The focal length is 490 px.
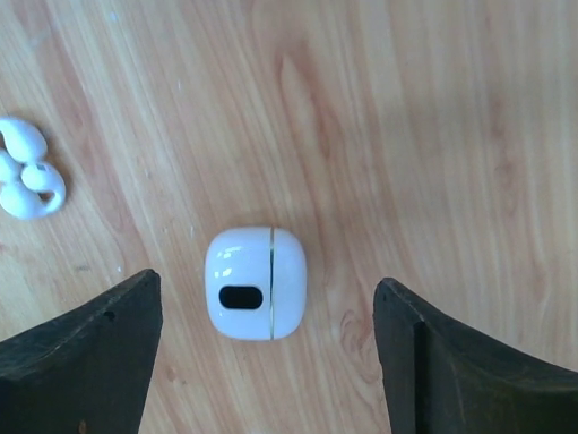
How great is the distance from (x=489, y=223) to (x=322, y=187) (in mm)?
81

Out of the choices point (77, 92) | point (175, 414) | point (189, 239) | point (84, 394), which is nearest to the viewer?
point (84, 394)

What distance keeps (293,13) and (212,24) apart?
3.3 centimetres

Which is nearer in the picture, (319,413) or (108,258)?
(108,258)

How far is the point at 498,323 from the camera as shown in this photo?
247mm

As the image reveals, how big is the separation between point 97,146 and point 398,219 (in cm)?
13.8

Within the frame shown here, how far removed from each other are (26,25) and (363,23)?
0.13 m

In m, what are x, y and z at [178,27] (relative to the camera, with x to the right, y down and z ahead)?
(-0.044, -0.075, 0.194)

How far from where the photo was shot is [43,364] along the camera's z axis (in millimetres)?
80

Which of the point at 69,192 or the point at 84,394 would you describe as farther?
the point at 69,192

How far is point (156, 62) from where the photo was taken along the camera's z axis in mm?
198

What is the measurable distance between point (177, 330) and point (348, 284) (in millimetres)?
89

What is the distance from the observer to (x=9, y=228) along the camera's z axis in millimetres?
220

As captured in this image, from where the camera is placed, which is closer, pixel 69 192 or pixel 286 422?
pixel 69 192

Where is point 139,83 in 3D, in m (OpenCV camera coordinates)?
(-0.062, -0.055, 0.201)

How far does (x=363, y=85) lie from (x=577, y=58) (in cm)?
9.0

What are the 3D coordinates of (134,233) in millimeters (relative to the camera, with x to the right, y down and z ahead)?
(-72, 8, 223)

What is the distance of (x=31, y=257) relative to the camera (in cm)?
22.6

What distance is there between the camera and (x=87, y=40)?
194mm

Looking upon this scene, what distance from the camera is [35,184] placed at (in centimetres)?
19.9

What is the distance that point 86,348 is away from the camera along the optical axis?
0.09 meters

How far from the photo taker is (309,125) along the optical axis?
0.21m

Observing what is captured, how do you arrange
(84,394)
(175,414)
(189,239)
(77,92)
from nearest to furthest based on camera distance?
(84,394) → (77,92) → (189,239) → (175,414)
